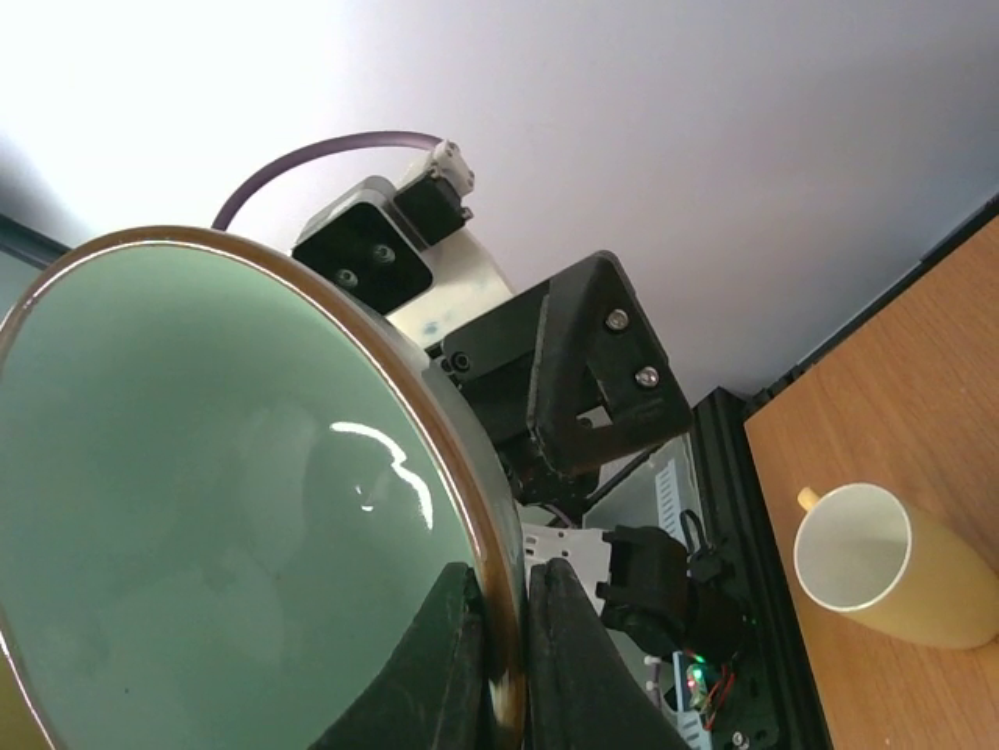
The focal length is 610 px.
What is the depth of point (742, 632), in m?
0.517
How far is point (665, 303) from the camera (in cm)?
70.2
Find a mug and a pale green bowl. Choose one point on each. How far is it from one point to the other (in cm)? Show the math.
Mug: pixel (876, 561), depth ~ 40.7 cm
Pale green bowl: pixel (244, 477), depth ~ 14.2 cm
Offset across the image ~ 33.0 cm
Depth offset = 40.7 - 14.2 = 26.5 cm
Straight-line distance = sqrt(offset across the image**2 + depth offset**2) = sqrt(33.0**2 + 26.5**2) = 42.3 cm
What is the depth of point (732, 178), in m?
0.604
